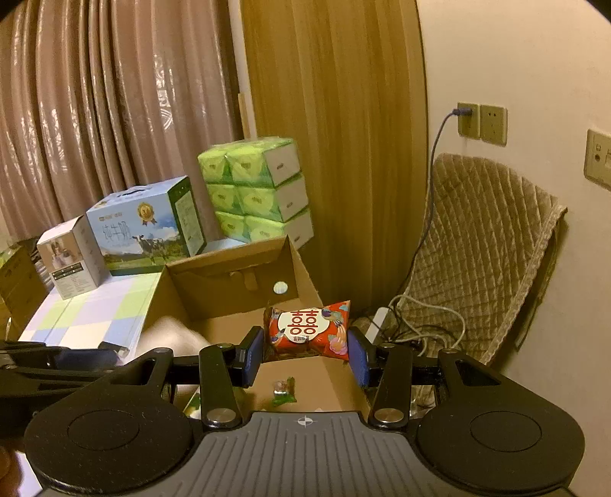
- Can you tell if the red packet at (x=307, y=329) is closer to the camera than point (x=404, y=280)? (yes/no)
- yes
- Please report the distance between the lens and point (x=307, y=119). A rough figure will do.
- around 26 inches
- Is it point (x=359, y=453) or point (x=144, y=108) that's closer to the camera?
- point (x=359, y=453)
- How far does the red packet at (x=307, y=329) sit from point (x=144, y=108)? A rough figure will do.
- around 62 inches
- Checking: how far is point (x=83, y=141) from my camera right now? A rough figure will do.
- around 43 inches
